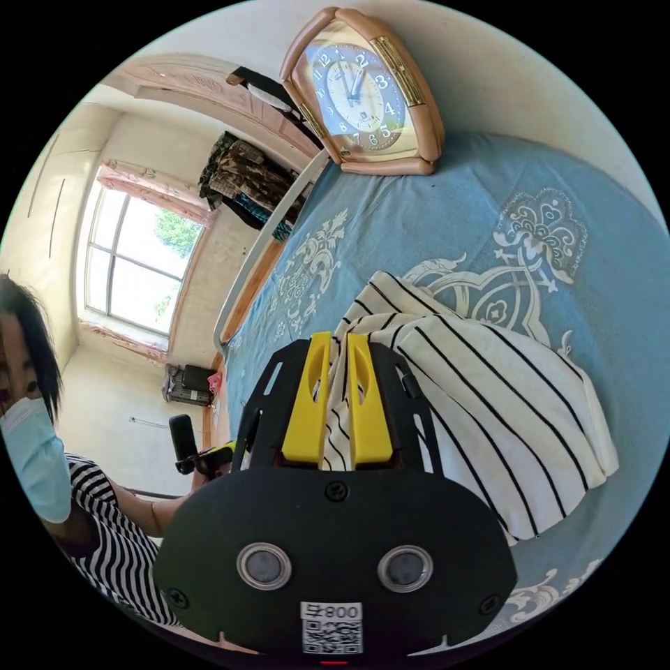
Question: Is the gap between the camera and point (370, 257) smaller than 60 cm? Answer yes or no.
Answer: yes

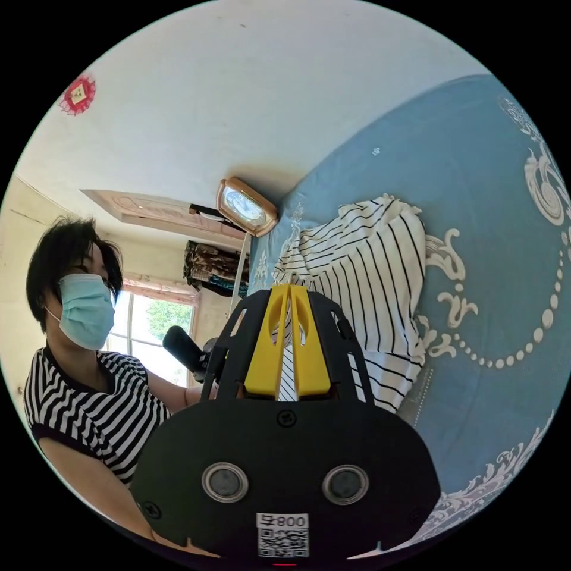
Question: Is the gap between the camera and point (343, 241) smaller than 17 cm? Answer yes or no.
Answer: no

